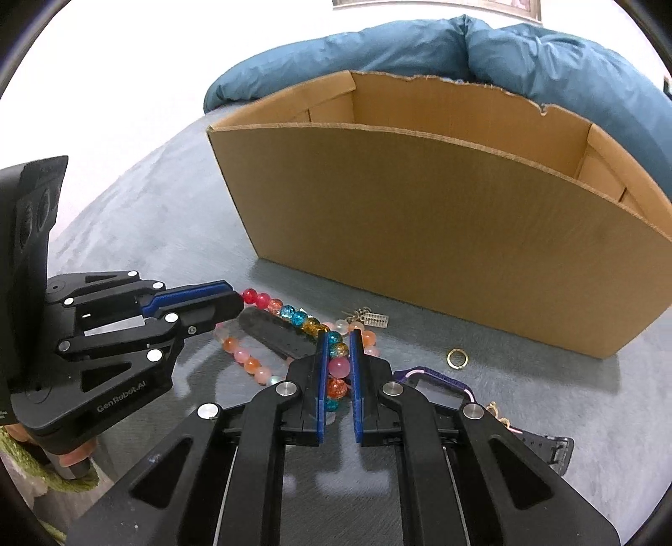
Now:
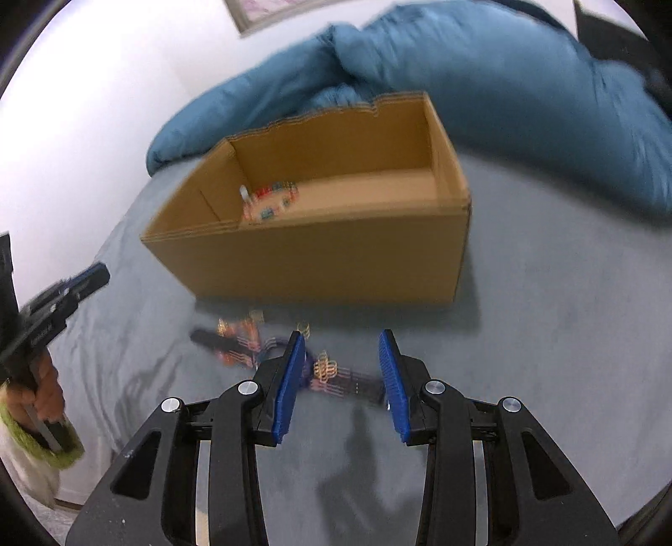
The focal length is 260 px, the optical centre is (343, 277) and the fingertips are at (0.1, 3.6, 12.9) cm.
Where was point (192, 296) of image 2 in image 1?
[251, 256]
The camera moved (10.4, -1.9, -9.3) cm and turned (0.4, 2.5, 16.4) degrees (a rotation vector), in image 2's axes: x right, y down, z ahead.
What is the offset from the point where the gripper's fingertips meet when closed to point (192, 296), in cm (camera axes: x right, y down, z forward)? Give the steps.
In image 1: (251, 256)
Lens distortion: too large to triangulate
Depth by eye ≈ 29.7 cm
Right of the camera ≈ -19.5 cm
Down from the camera ≈ 2.5 cm
From the fingertips = (right, down, depth) − fingertips = (-19.5, 2.5, 29.7) − (0.1, 3.6, 12.9) = (-19.6, -1.1, 16.8) cm
Would closing now pinch that exact spot? no
